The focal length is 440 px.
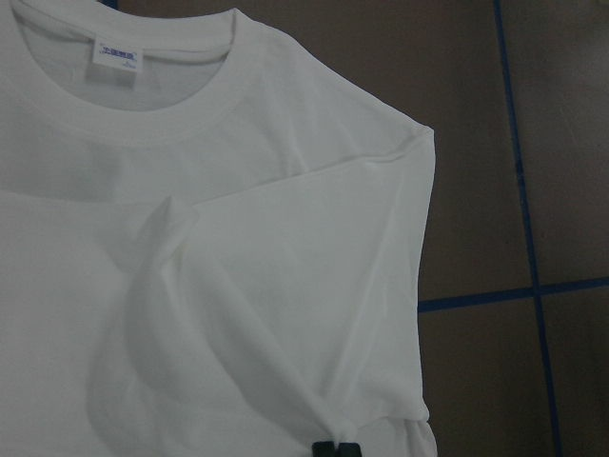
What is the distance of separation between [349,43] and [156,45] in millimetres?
169

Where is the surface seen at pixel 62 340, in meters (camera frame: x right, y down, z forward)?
(-0.142, 0.064, 0.259)

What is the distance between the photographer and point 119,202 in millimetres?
288

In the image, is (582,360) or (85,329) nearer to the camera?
(85,329)

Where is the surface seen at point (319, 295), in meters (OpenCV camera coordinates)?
(0.011, 0.050, 0.341)

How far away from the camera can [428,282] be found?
39.3 centimetres

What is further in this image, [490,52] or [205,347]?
[490,52]

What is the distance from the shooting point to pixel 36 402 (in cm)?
24.8

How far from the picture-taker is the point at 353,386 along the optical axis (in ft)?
1.10

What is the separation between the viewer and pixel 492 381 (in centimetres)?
40.8

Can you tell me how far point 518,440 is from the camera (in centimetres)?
41.1

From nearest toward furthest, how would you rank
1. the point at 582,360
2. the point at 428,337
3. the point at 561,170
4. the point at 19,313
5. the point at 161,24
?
the point at 19,313
the point at 161,24
the point at 428,337
the point at 582,360
the point at 561,170

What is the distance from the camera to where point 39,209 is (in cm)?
26.7

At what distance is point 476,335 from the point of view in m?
0.41

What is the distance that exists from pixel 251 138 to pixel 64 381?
0.20 m

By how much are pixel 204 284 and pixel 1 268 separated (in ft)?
0.38

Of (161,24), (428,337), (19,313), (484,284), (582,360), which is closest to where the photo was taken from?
(19,313)

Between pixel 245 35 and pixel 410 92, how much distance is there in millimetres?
164

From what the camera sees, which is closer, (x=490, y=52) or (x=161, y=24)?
(x=161, y=24)

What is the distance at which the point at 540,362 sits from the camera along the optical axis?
0.44 m

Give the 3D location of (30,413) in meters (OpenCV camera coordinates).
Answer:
(-0.153, 0.102, 0.246)

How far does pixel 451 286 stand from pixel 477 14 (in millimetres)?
299

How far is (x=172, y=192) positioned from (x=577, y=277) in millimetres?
437
